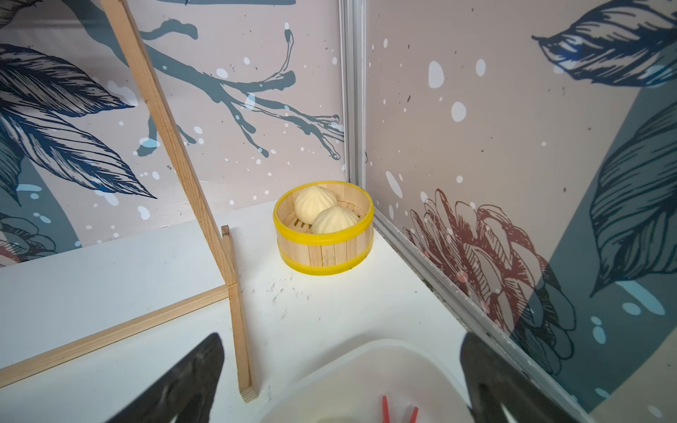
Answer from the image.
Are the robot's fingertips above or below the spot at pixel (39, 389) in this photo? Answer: Above
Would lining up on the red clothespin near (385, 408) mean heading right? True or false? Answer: True
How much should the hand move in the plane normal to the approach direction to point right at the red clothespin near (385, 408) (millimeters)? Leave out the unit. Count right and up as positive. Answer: (39, -149)
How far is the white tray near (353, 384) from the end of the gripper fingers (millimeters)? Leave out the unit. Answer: 137
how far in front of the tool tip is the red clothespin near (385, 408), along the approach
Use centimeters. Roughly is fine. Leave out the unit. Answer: 5
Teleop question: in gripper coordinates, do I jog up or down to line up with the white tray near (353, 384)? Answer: down
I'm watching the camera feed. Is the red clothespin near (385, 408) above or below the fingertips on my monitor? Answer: Below
